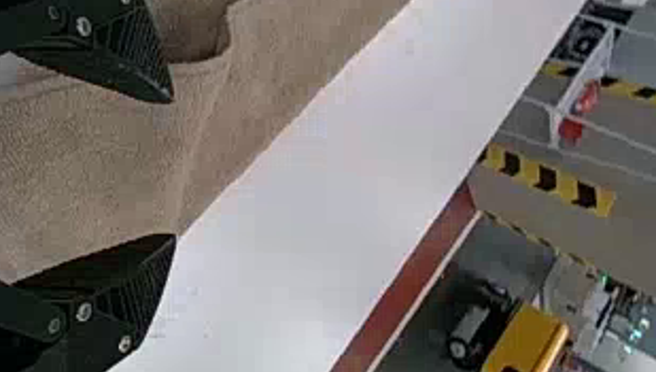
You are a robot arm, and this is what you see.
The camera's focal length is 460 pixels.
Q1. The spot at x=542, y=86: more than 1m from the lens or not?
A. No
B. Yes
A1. B

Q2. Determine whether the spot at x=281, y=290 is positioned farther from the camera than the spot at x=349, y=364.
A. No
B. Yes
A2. A

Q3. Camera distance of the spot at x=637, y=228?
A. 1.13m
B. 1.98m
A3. B

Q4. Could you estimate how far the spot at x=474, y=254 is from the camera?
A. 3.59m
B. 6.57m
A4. A

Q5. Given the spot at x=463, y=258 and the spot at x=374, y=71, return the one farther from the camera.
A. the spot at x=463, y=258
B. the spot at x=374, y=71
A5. A

